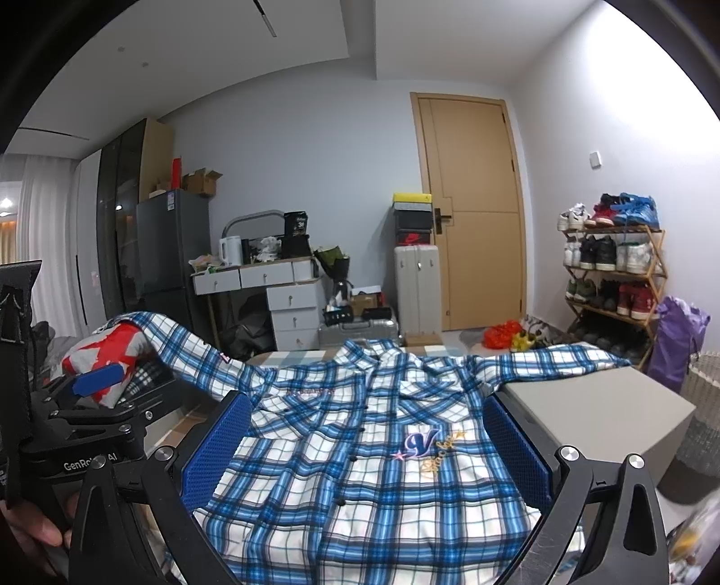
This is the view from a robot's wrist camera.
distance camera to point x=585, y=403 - 0.4 metres
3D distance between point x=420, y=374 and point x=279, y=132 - 2.2 metres
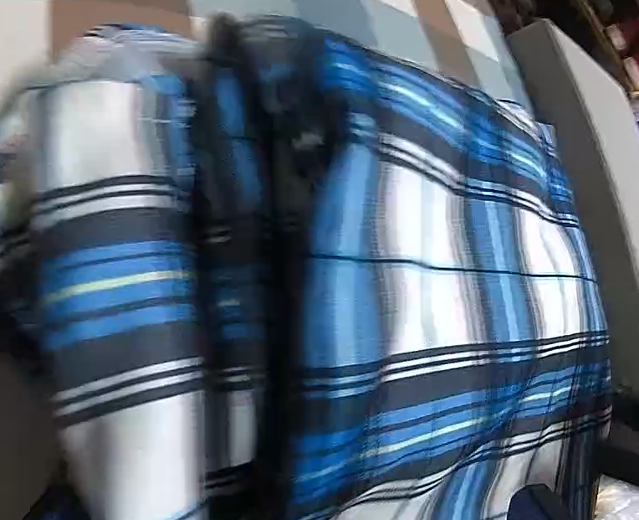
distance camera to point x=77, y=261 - 0.1 metres
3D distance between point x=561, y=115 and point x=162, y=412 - 0.5 metres
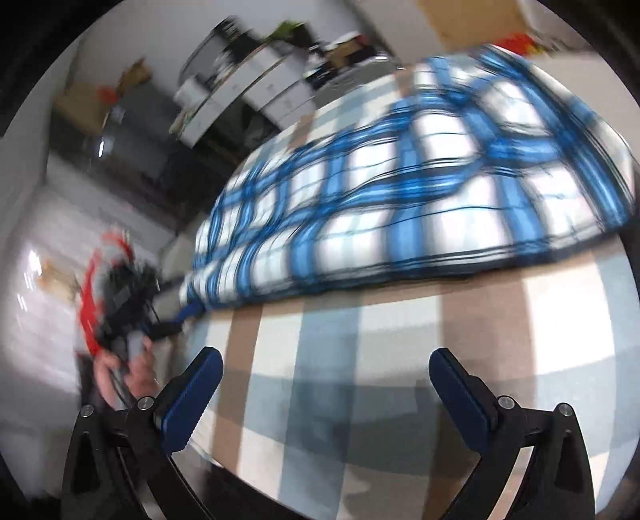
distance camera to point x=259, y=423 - 0.2 metres
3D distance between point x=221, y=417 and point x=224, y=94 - 1.6 metres
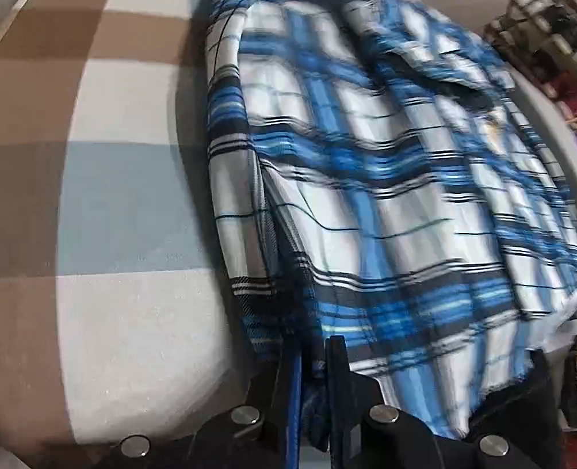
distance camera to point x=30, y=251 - 0.1 metres
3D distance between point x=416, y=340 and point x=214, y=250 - 0.1 metres
